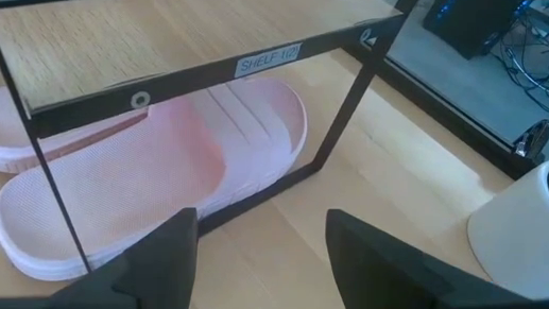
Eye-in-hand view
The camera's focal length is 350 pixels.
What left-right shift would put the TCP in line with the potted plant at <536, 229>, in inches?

right by 7.6in

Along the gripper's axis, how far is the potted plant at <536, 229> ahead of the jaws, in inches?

4.3in

